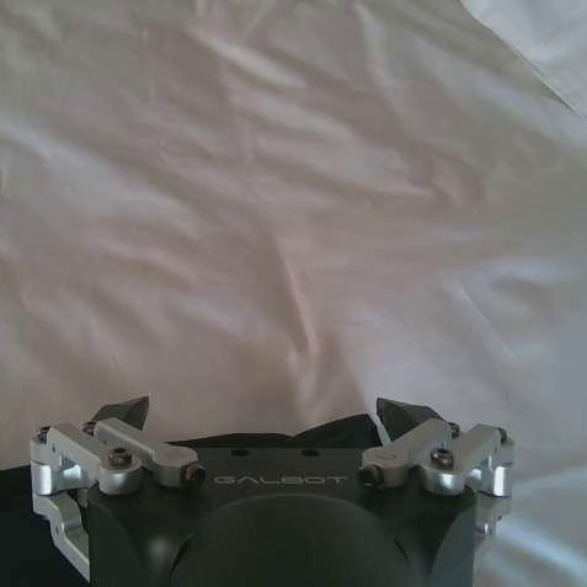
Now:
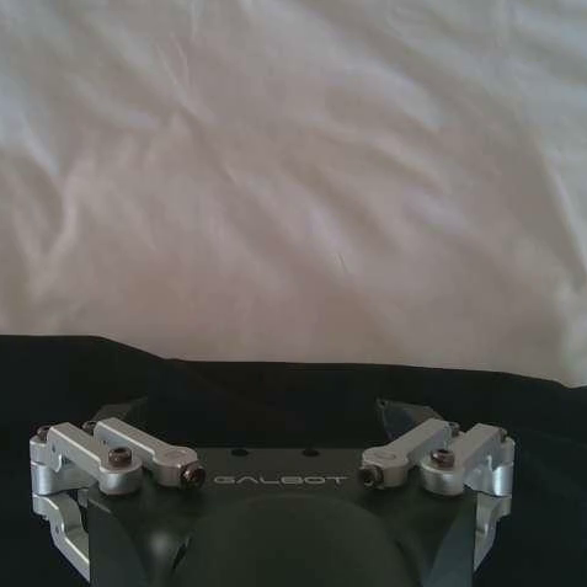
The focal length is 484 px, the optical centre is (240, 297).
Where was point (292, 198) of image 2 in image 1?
[76, 313]
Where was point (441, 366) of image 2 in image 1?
[196, 438]
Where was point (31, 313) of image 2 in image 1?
out of view
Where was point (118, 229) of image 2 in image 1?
out of view
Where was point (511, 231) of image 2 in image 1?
[251, 313]
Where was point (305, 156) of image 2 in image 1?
[90, 276]
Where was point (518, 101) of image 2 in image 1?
[261, 207]
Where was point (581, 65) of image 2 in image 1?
[304, 174]
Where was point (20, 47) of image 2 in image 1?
out of view
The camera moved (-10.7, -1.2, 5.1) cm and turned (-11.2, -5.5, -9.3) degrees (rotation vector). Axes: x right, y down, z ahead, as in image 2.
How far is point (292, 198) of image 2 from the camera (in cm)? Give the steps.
Same point in image 1: (76, 313)
Lens distortion: small
Without the rotation = (76, 313) rotated by (11.2, 5.5, 9.3) degrees = (131, 196)
Disparity in x = 131 - 292 = -161 px
Pixels from centre = 131 - 240 = -109 px
Depth = (focal length · move right - pixels from centre · move ahead) / disparity = (484 · (-10.7) - (-109) · 5.1) / (-161) = (-5178.8 - (-555.9)) / (-161) = -4622.9 / (-161) = 28.7 cm
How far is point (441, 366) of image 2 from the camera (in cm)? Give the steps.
Same point in image 1: (196, 438)
Lens distortion: small
Without the rotation = (196, 438) rotated by (11.2, 5.5, 9.3) degrees = (229, 335)
Disparity in x = 229 - 441 = -212 px
Pixels from centre = 229 - 240 = -11 px
Depth = (focal length · move right - pixels from centre · move ahead) / disparity = (484 · (-10.7) - (-11) · 5.1) / (-212) = (-5178.8 - (-56.1)) / (-212) = -5122.7 / (-212) = 24.2 cm
